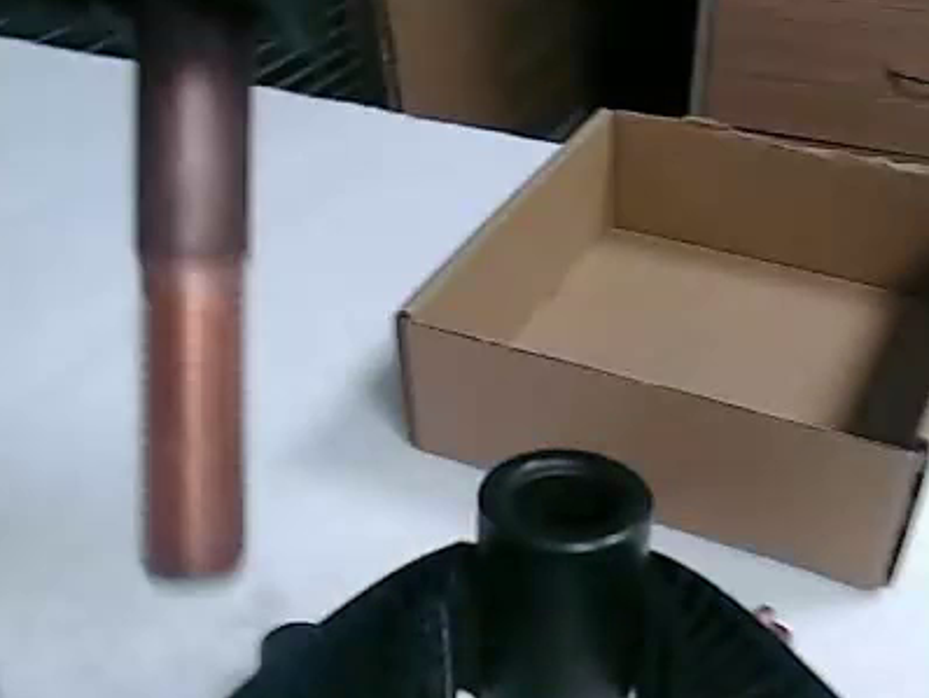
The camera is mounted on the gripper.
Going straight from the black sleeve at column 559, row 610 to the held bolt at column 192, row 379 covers 4.8 centimeters.
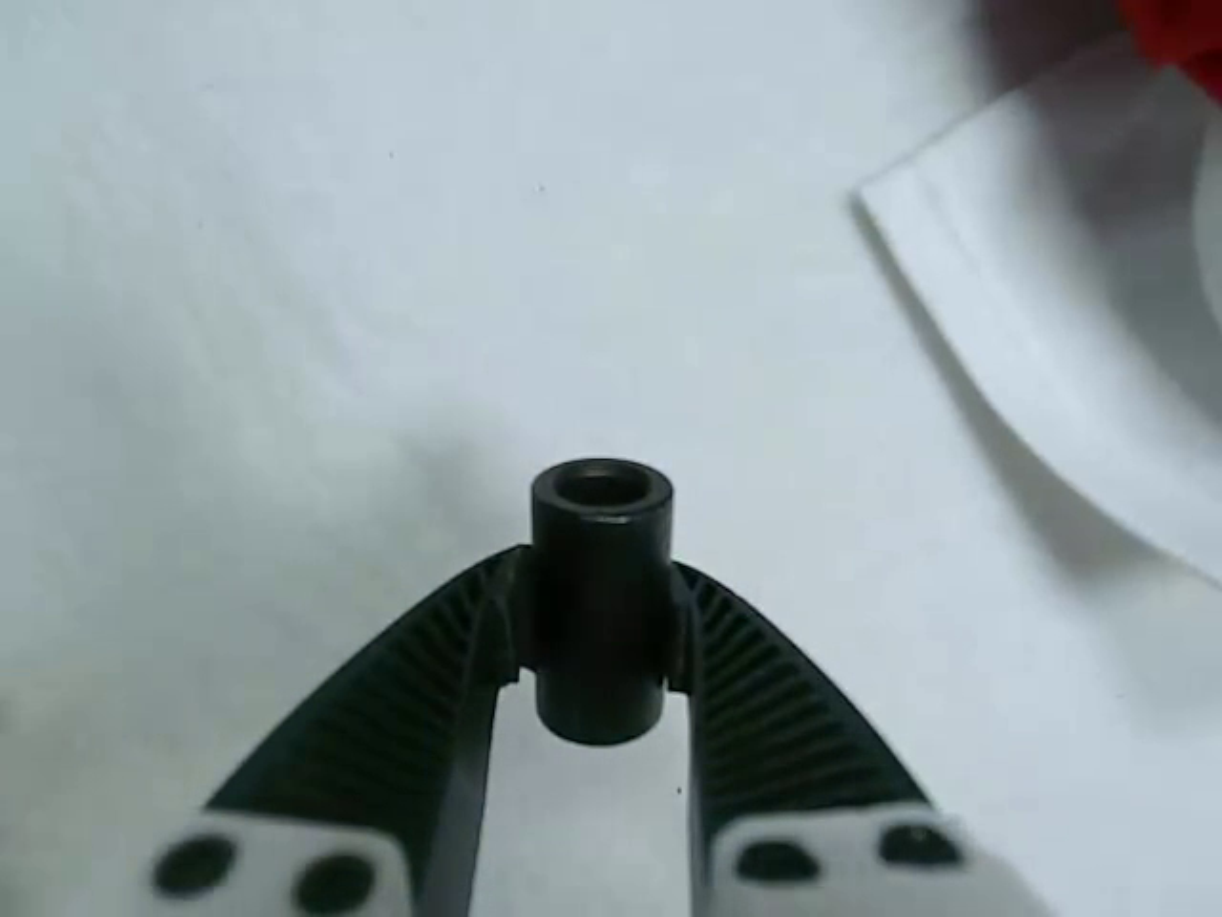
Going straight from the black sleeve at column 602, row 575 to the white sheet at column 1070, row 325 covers 10.1 centimeters.
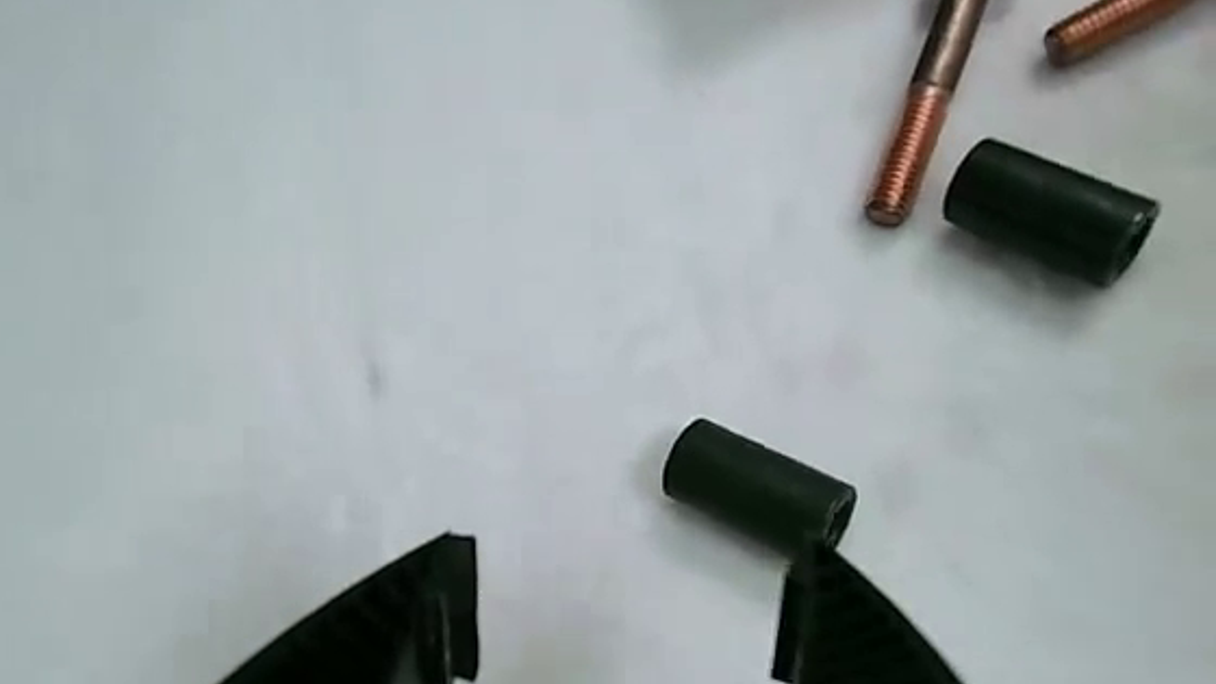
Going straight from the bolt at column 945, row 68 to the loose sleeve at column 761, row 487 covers 10.1 centimeters.
